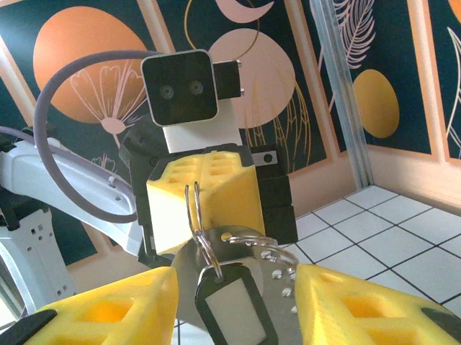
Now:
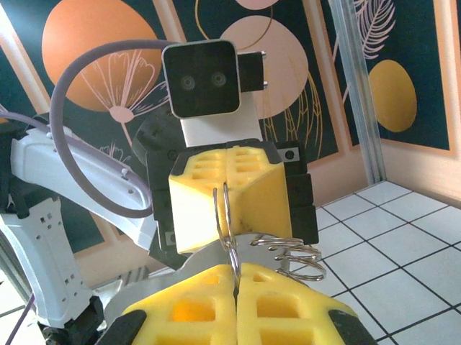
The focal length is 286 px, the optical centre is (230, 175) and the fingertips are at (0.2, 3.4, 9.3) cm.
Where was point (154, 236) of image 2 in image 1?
[141, 242]
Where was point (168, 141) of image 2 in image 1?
[153, 148]
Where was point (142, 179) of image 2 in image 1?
[130, 186]
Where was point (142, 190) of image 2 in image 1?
[129, 197]
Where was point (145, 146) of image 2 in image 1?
[131, 153]
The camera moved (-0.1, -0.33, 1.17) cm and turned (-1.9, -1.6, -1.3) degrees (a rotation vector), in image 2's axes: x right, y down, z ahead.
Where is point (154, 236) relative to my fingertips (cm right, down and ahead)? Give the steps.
In image 1: (141, 242)
Lens distortion: small
Without the rotation = (141, 242) rotated by (1.9, 1.6, 1.3) degrees = (149, 230)
Disparity in y = 230 - 236 = -6 px, too small to triangulate
Depth by eye: about 28.1 cm
Right of the camera = (x - centre x) * depth / focal length = (154 - 230) * 28.1 / 286 = -7.5 cm
Down from the camera = (y - centre y) * depth / focal length = (236 - 175) * 28.1 / 286 = 6.0 cm
From the fingertips = (right, down, depth) - fingertips = (-7.5, 6.0, 28.1) - (0.2, 3.4, 9.3) = (-7.7, 2.6, 18.8) cm
Between the fingers? no
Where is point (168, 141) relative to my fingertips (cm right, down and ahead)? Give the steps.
In image 1: (153, 148)
Lens distortion: small
Without the rotation = (153, 148) rotated by (1.9, 1.6, 1.3) degrees = (162, 137)
Disparity in x = 162 - 168 = -6 px, too small to triangulate
Depth by eye: about 24.7 cm
Right of the camera = (x - centre x) * depth / focal length = (168 - 230) * 24.7 / 286 = -5.4 cm
Down from the camera = (y - centre y) * depth / focal length = (141 - 175) * 24.7 / 286 = -2.9 cm
From the fingertips = (right, down, depth) - fingertips = (-5.4, -2.9, 24.7) - (0.2, 3.4, 9.3) = (-5.6, -6.3, 15.4) cm
Between the fingers? no
